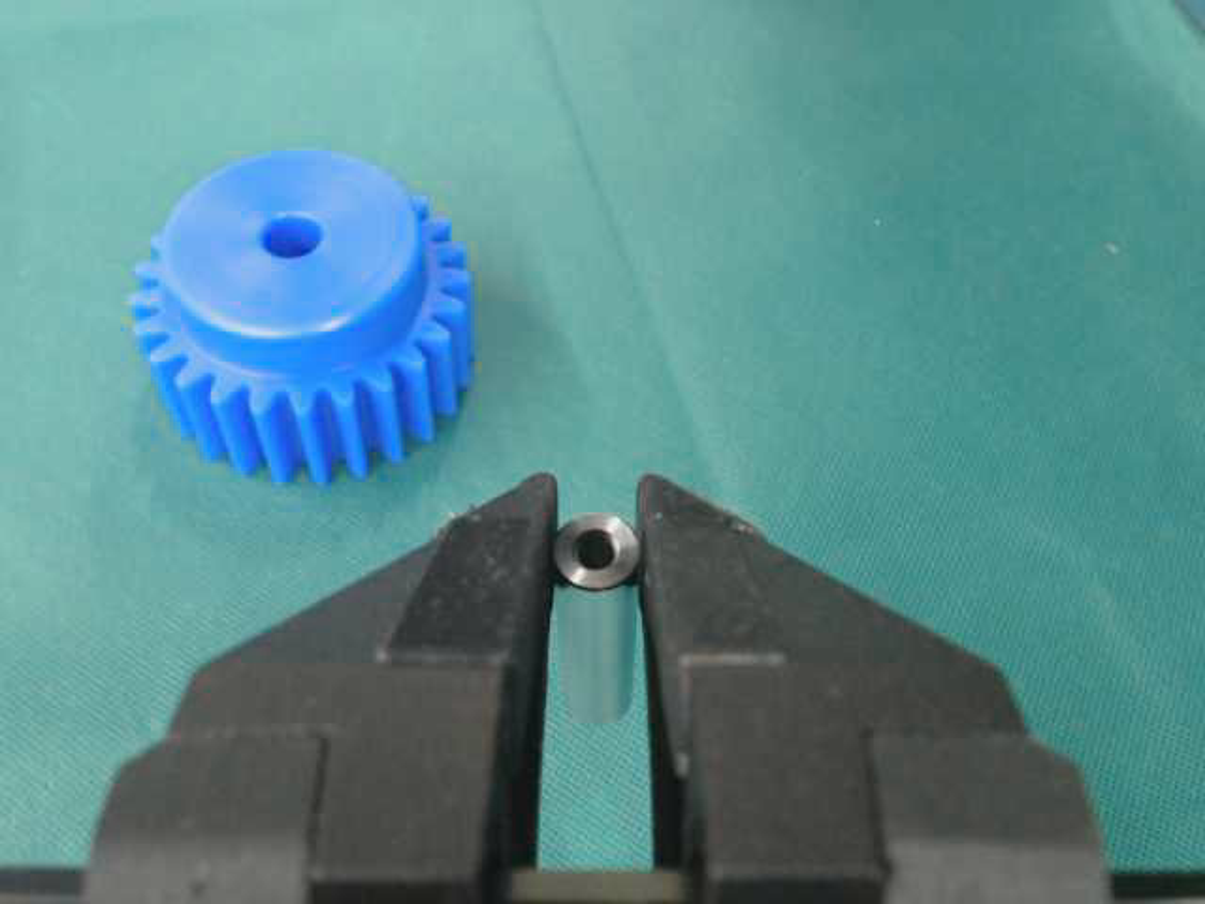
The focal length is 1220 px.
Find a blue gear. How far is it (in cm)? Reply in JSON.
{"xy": [304, 300], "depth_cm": 27.0}
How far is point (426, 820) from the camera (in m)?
0.08
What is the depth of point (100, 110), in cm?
36.6
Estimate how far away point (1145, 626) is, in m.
0.28
